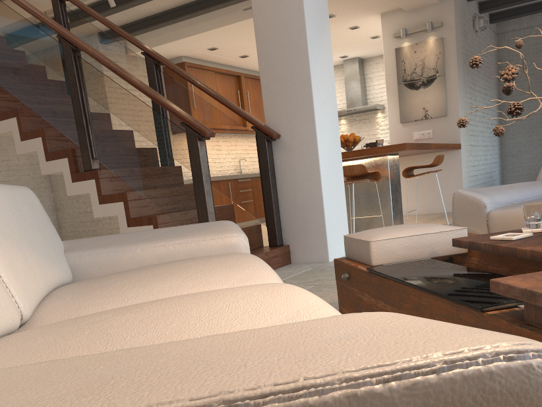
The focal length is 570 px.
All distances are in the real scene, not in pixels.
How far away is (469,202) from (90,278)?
5.84ft

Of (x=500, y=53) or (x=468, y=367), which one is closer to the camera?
(x=468, y=367)

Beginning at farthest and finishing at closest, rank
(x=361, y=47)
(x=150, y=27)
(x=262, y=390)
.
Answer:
(x=361, y=47), (x=150, y=27), (x=262, y=390)

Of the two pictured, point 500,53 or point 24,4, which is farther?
point 500,53

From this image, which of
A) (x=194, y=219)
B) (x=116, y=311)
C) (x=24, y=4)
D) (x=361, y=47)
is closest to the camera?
(x=116, y=311)

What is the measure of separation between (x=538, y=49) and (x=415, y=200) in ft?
13.9

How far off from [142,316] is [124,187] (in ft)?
12.2

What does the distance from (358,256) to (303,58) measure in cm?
261

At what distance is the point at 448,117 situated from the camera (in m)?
8.19

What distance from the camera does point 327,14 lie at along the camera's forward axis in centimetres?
492

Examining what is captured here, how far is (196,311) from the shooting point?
1031 millimetres

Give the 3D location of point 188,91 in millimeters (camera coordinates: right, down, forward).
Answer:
(-697, -925, 5093)

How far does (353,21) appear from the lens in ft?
28.9

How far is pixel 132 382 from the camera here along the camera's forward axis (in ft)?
1.35

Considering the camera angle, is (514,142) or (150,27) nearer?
(150,27)

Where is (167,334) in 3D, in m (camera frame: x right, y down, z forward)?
(-0.17, 0.21, 0.91)

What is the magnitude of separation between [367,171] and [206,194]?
261 cm

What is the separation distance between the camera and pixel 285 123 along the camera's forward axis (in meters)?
4.72

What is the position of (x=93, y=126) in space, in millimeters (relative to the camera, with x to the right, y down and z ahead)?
(-1323, -555, 4455)

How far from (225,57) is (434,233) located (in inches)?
329

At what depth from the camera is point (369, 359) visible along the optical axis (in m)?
0.38

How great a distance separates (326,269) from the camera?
13.9ft

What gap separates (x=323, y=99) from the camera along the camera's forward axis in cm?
474
